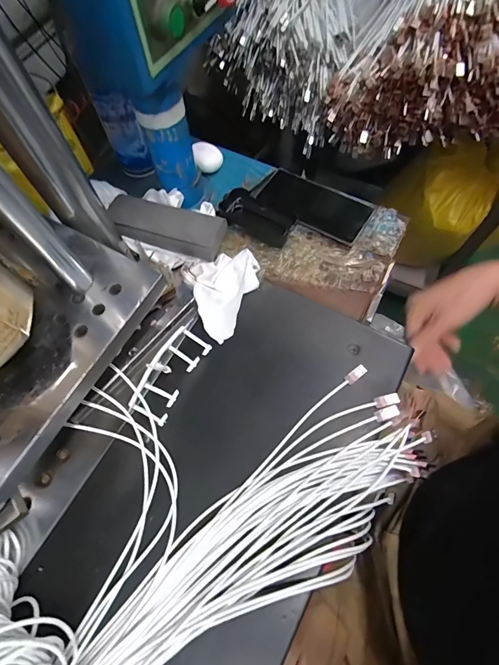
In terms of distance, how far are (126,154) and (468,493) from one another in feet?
2.01

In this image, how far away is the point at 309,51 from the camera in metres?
0.64

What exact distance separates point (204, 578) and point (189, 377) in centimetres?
20.5

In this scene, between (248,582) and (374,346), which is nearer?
(248,582)

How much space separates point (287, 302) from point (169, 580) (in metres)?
0.33

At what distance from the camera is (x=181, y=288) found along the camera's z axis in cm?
48.0

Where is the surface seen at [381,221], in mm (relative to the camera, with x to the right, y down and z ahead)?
(190, -159, 507)

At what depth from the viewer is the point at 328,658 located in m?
0.41

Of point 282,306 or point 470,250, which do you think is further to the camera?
point 470,250

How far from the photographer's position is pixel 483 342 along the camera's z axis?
1250 millimetres

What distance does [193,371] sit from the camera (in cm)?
43.2

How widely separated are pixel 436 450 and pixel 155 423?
406mm

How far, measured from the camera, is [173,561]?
34.9 cm

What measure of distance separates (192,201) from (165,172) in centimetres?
5.5

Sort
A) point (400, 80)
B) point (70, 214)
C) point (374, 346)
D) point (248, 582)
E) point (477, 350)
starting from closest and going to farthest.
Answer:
point (248, 582), point (70, 214), point (374, 346), point (400, 80), point (477, 350)

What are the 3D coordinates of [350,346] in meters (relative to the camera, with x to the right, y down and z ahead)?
(0.124, 0.018, 0.436)

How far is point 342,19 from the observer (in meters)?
0.66

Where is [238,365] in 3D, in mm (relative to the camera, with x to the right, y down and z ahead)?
(-13, 41, 433)

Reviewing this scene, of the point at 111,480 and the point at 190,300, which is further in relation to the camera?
the point at 190,300

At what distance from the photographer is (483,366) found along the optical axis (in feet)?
4.18

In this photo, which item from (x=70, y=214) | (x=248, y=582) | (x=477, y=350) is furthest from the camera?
(x=477, y=350)

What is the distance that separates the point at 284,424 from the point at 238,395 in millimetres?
63

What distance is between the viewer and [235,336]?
17.49 inches
